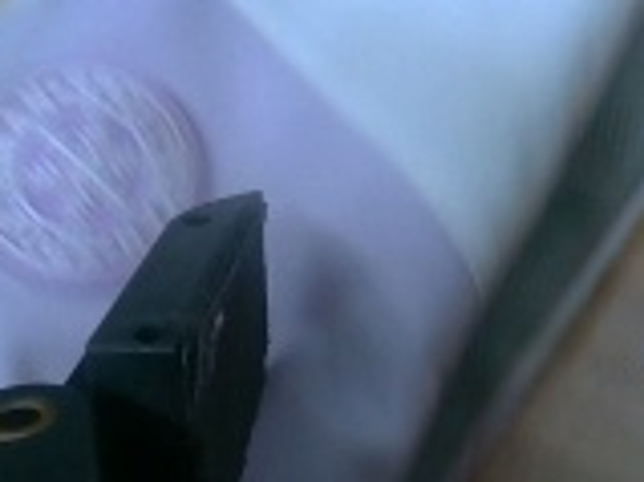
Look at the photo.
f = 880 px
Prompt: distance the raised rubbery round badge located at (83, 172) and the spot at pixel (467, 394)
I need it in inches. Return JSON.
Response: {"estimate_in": 3.4}

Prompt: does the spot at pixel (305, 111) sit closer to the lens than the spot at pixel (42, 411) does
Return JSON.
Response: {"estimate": false}

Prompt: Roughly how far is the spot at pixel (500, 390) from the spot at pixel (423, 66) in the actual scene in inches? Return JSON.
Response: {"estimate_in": 3.1}

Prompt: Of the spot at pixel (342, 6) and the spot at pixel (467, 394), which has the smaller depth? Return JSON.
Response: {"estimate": "spot at pixel (342, 6)"}

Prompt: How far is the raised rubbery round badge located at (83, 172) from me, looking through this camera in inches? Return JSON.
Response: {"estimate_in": 3.7}

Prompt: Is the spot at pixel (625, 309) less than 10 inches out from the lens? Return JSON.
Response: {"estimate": true}

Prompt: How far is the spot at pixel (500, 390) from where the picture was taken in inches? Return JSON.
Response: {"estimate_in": 6.2}

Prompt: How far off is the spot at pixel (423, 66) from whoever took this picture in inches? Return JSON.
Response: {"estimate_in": 3.8}

